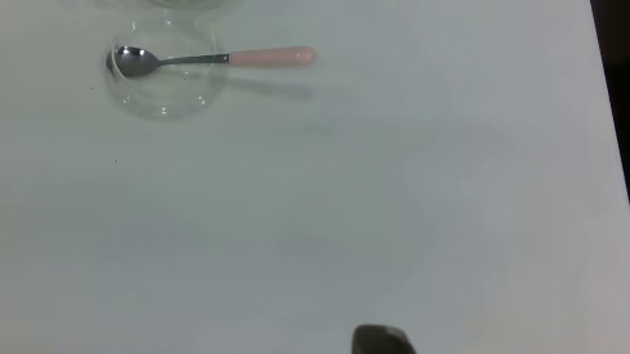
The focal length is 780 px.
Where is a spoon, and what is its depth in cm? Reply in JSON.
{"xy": [134, 62], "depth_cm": 55.4}
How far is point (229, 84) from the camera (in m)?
0.557
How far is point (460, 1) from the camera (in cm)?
59.3
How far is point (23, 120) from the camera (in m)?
0.542
